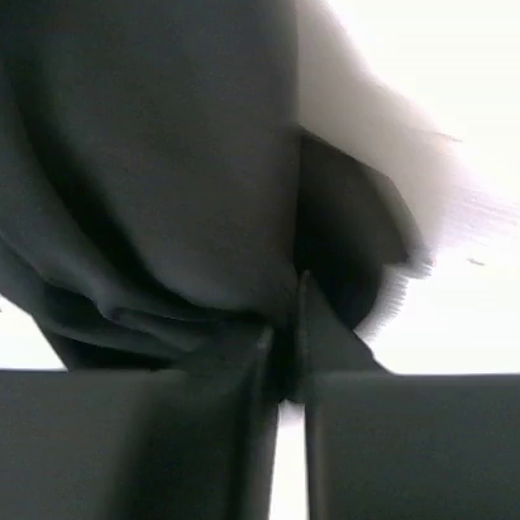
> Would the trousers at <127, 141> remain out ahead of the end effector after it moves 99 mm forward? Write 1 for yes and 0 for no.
0
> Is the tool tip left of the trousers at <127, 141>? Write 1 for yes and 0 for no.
0
